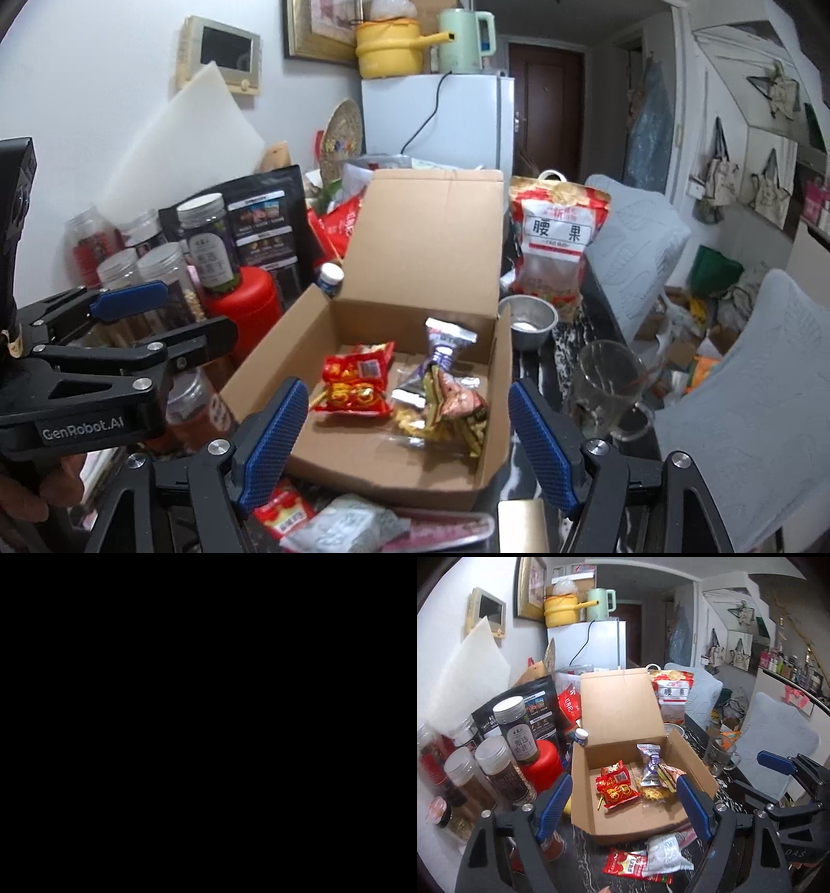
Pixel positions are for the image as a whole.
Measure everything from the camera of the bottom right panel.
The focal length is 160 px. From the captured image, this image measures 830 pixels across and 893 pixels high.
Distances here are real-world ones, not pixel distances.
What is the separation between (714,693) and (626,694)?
43.7 centimetres

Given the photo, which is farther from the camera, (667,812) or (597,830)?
(667,812)

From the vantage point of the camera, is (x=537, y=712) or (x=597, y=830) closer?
(x=597, y=830)

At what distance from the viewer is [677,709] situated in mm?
553

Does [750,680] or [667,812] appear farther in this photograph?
[750,680]

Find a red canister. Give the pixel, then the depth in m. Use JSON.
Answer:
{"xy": [543, 764], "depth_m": 0.273}

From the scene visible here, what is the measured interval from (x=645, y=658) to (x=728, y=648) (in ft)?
7.055

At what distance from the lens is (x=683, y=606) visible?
5.321 ft

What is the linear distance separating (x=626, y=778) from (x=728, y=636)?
2.472m

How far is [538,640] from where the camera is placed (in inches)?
32.41

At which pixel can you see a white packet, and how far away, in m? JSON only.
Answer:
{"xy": [665, 854], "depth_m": 0.205}

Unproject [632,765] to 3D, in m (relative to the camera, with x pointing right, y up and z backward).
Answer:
(0.029, -0.098, -0.462)

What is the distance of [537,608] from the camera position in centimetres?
60.1

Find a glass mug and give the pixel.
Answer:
(722, 756)

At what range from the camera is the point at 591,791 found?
38.5 cm

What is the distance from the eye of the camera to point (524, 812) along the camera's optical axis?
0.065 metres

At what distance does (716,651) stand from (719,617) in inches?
21.47

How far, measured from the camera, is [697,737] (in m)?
0.584

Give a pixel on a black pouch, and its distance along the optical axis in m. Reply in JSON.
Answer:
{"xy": [531, 709], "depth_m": 0.324}

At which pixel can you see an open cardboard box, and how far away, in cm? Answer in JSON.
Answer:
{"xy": [631, 823], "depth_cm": 31.6}

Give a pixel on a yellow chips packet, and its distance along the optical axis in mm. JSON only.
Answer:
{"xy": [653, 792], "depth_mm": 351}

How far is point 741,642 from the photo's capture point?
5.436 feet

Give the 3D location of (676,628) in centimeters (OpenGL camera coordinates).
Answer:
(76.0, 144.8, -179.3)
